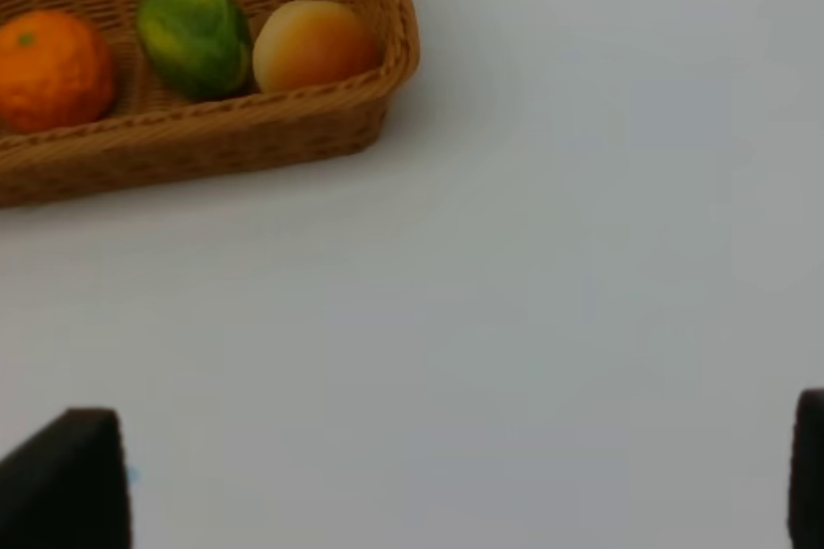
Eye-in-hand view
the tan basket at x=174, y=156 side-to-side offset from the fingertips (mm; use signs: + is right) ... -141
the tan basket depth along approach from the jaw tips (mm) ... 399
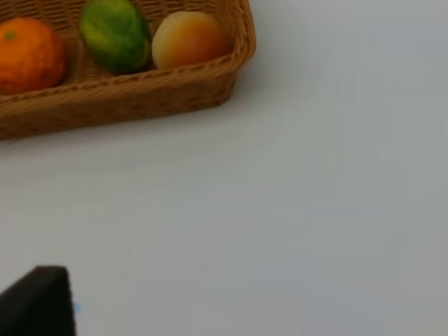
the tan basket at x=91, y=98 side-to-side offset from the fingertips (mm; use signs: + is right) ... -141
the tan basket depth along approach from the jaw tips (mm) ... 371
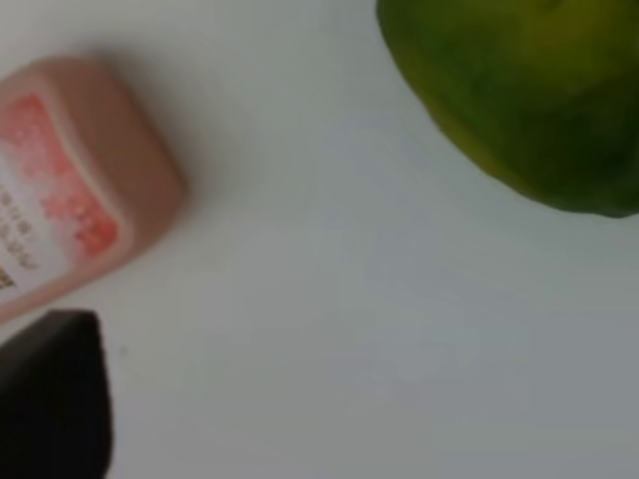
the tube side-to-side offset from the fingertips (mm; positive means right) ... -99
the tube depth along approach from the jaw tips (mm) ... 108
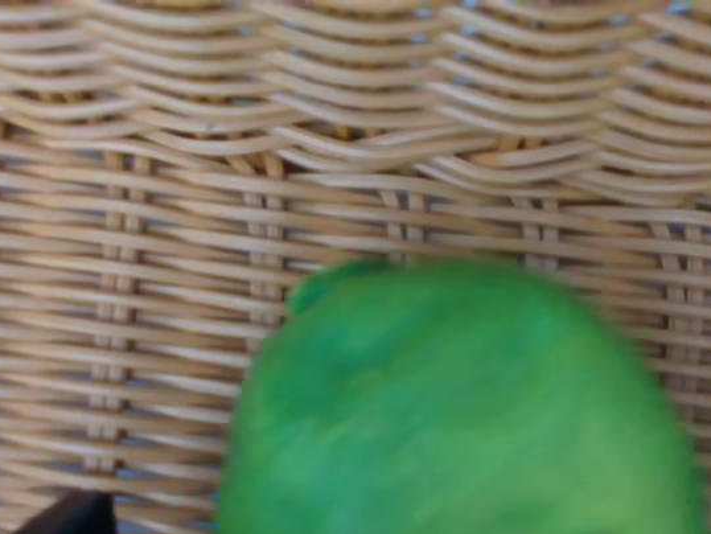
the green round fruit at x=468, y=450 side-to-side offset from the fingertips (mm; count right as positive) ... +5
